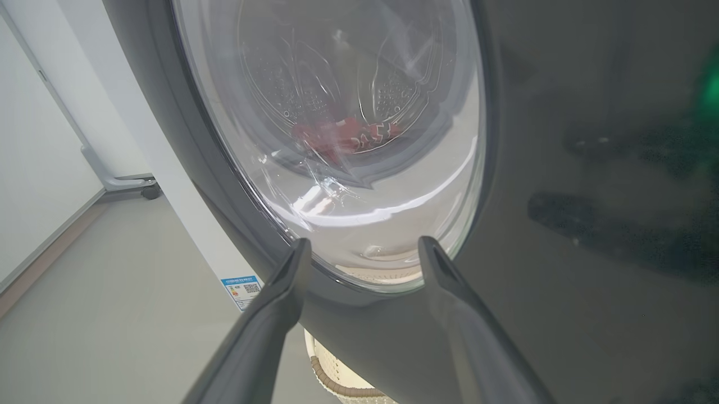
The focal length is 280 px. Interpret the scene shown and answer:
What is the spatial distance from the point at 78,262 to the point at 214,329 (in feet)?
1.850

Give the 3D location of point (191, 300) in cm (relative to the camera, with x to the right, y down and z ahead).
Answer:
(-38.5, 19.4, 61.6)

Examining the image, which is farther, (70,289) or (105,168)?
(105,168)

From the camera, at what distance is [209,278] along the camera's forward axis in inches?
26.25

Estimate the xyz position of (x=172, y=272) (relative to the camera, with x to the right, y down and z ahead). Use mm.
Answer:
(-481, 146, 688)

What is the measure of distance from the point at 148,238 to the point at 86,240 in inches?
8.95

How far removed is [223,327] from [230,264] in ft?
0.608

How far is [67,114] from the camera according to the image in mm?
780

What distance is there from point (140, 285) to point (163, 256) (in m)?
0.099

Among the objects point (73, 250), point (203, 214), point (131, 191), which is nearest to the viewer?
point (203, 214)

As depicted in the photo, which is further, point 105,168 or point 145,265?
point 105,168

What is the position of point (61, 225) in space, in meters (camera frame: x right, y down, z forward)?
(-0.933, 0.028, 0.801)

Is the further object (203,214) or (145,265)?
(145,265)

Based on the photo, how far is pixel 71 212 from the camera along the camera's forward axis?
83.0 centimetres

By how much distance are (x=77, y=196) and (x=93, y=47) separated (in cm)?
88.7

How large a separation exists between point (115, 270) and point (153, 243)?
11.2 cm

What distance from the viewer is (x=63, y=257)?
77.0cm

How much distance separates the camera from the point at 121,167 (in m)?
0.933

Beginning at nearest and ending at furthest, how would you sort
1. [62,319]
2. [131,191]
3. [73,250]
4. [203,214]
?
[203,214]
[62,319]
[73,250]
[131,191]

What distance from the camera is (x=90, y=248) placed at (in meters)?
0.794

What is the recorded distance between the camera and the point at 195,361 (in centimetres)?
50.5

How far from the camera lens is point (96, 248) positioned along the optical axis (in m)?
0.795

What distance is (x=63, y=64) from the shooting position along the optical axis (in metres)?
0.695
